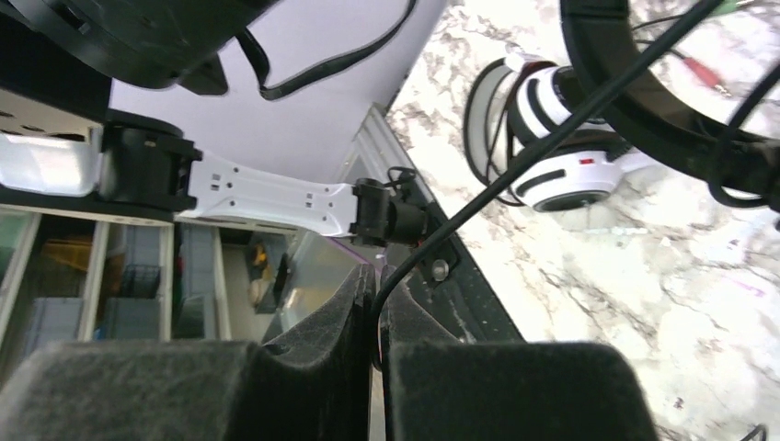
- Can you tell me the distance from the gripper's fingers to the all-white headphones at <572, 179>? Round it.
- 25 centimeters
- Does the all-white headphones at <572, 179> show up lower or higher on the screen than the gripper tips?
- higher
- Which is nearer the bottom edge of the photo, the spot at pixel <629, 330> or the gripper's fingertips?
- the spot at pixel <629, 330>
